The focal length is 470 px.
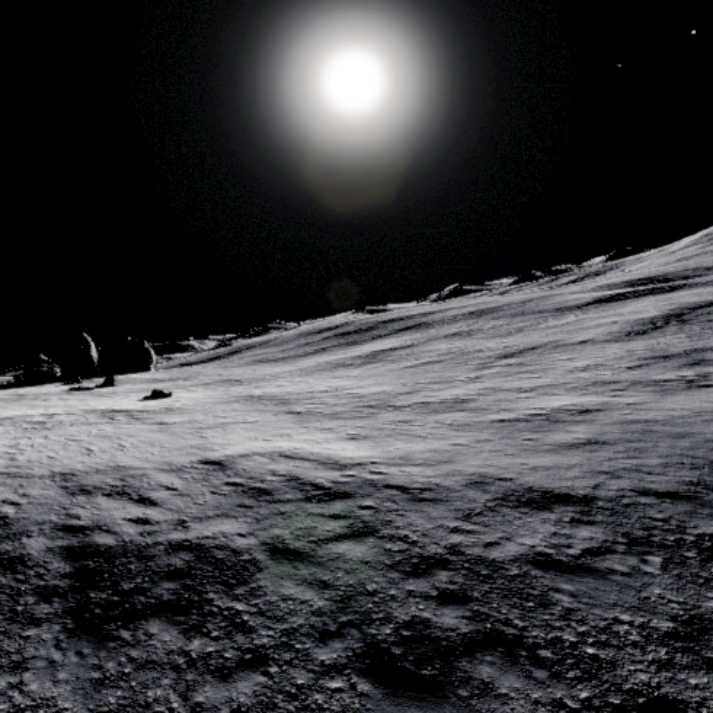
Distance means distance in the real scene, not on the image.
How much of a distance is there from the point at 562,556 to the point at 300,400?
20.9 m

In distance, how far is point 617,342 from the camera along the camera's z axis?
106ft

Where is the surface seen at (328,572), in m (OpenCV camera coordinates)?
(-0.62, 4.62, 9.95)

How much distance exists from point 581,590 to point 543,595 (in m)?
0.72

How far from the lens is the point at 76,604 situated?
9255 mm

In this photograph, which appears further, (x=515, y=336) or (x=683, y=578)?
(x=515, y=336)

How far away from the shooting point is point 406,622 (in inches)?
331

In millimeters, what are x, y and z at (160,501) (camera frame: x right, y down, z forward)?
(-5782, 4292, 13551)

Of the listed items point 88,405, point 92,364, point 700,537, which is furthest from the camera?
point 92,364

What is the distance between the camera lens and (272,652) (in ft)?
25.9

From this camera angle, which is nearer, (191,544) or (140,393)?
(191,544)

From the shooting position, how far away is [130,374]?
236 ft

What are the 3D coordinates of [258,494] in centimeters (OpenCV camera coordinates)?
(-296, 415, 1391)

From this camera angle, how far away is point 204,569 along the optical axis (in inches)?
405

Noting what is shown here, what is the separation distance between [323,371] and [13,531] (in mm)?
36010

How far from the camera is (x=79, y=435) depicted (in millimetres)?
20400

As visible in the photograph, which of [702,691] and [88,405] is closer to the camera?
[702,691]

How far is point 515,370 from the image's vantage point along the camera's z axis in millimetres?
29497

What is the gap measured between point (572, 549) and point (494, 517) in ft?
6.59

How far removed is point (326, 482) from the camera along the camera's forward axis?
14.5 m

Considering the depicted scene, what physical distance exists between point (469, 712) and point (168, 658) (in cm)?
493

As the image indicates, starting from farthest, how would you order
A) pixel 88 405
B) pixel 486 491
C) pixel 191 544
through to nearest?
pixel 88 405
pixel 486 491
pixel 191 544

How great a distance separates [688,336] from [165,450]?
31.1 m
